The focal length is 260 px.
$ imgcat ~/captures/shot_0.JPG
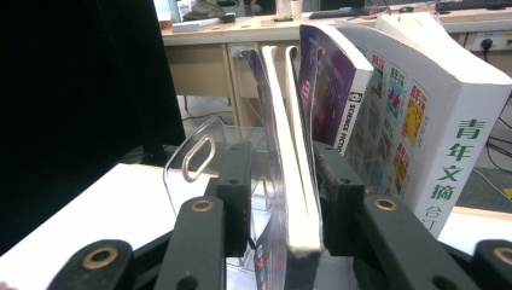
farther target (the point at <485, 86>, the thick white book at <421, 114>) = the thick white book at <421, 114>
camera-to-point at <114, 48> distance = 50 in
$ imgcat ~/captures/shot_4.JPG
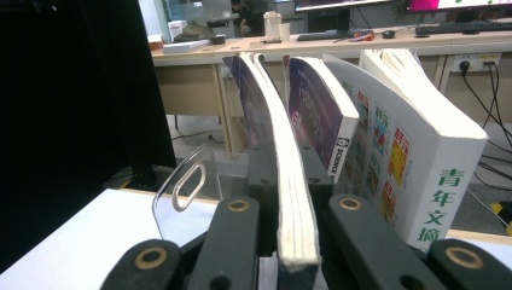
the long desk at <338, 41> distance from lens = 55 in
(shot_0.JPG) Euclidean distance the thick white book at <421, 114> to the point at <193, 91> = 70 in
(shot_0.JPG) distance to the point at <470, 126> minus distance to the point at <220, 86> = -63 in
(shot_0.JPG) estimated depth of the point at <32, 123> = 44 in
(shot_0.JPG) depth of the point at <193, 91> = 71 in
